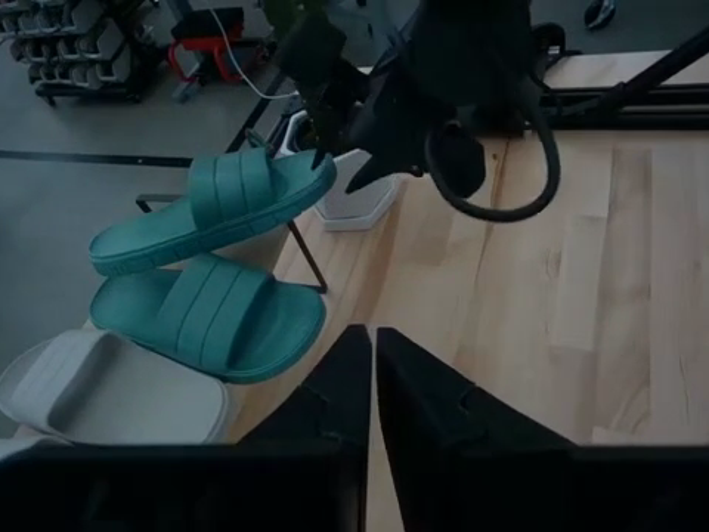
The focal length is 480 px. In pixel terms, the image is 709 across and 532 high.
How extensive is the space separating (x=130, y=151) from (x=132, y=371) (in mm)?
2506

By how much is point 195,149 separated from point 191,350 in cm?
226.1

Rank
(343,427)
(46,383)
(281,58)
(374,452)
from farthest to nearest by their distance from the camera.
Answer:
(374,452), (46,383), (281,58), (343,427)

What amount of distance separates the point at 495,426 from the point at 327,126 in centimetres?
35.4

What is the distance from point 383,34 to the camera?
33.1cm

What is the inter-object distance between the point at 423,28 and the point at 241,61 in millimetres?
2865

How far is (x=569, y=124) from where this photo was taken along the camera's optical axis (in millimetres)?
721

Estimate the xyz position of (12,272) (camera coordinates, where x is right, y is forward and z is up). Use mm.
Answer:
(-1620, 2159, -31)

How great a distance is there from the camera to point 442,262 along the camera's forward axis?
630 mm

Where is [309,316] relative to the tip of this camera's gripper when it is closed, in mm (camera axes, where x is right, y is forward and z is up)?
(-43, 302, -24)

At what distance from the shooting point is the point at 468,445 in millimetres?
58

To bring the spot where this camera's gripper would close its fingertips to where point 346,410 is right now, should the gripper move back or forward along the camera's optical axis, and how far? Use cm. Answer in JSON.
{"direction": "back", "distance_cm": 4.3}

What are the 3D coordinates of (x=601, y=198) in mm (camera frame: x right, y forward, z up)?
(318, 633, 87)

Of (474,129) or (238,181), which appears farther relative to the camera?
(474,129)

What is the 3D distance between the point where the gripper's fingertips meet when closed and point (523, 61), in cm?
22.2

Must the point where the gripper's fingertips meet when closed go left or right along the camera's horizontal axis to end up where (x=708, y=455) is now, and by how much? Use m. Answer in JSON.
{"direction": "right", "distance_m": 0.022}

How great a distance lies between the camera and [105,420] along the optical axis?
15.46 inches

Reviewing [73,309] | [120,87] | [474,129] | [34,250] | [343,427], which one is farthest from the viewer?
[120,87]

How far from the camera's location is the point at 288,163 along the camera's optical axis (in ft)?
1.41

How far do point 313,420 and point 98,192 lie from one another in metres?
2.71

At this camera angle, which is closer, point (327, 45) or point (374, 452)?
point (327, 45)

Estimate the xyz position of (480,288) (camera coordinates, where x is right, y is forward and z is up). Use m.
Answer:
(0.153, 0.593, -0.028)

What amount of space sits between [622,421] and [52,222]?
8.578ft

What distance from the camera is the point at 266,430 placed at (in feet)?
0.20

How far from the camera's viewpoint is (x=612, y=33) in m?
2.37

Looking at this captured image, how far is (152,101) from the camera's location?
2.87 metres

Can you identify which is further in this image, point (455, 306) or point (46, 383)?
point (455, 306)
